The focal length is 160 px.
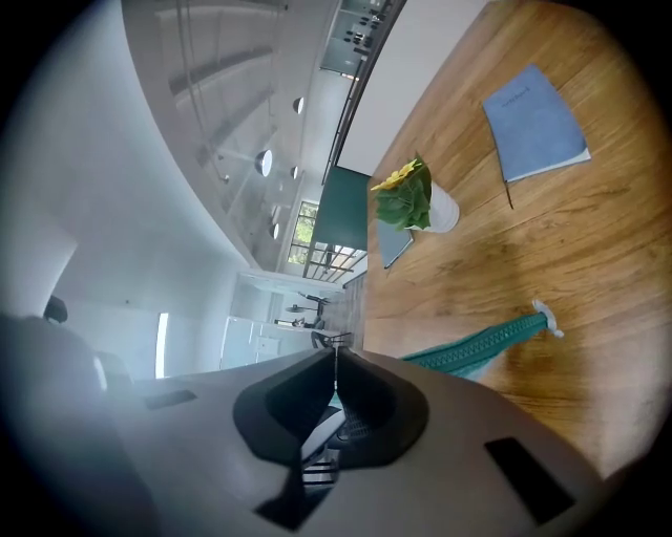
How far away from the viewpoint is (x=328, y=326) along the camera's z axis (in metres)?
4.005

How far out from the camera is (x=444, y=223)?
26.8 centimetres

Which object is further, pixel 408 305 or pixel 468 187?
pixel 408 305

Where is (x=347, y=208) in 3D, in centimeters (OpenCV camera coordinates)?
(6.7, -43.7, 107.0)

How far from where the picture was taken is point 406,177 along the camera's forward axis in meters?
0.225

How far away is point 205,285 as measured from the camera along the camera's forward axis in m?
2.713

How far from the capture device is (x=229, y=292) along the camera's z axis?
2.834 meters

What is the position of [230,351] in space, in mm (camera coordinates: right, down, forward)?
(-2164, 1654, 2644)

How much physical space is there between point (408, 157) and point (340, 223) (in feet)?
2.701

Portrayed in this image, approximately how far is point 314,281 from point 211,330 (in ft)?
7.856

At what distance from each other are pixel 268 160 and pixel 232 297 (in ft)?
8.986

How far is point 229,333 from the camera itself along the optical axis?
2721 mm

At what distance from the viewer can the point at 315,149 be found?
4.497 metres

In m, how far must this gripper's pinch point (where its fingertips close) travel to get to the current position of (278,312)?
4.203

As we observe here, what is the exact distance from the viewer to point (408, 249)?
0.425m

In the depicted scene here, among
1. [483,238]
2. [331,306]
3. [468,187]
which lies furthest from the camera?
[331,306]

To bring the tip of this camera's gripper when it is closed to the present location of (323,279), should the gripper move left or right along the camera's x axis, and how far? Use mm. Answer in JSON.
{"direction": "left", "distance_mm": 303}

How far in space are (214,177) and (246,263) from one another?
1.880m

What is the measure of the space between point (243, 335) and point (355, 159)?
3.440 metres

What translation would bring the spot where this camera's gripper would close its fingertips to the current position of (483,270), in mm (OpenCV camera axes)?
(249, -53, 102)

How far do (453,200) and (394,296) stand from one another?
299 millimetres

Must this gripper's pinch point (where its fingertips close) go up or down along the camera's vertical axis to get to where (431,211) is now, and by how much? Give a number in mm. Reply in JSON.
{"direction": "up", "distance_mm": 154}

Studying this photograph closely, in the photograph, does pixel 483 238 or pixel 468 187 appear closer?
pixel 483 238

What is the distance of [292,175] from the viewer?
5.068m

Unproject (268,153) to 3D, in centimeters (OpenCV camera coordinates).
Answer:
(-126.7, -213.9, 238.3)

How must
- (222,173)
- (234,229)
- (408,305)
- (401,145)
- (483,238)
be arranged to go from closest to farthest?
(483,238) < (408,305) < (401,145) < (234,229) < (222,173)

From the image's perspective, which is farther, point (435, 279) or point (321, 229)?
point (321, 229)
